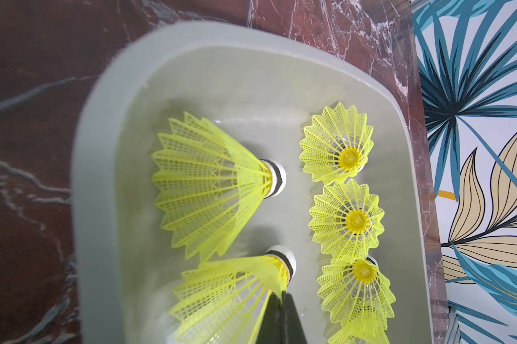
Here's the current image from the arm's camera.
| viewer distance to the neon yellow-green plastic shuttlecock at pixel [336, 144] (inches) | 7.6 |
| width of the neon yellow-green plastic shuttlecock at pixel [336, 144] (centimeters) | 5.8 |
